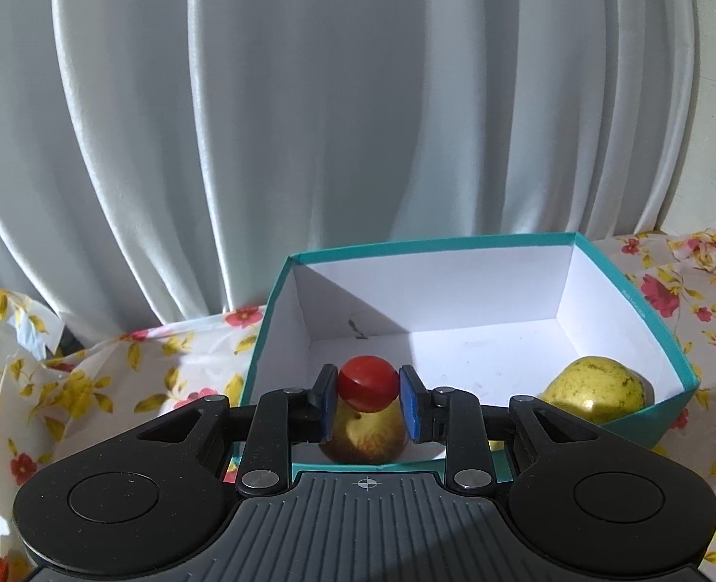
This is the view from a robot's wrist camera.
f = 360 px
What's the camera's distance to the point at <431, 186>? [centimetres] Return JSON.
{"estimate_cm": 39.6}
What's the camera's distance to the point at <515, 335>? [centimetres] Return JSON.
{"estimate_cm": 35.6}
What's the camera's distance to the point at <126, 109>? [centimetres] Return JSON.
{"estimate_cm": 25.0}
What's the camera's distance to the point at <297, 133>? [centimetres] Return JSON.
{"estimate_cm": 31.6}
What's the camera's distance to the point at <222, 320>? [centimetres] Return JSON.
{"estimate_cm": 41.5}
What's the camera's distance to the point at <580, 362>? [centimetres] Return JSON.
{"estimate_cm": 18.5}
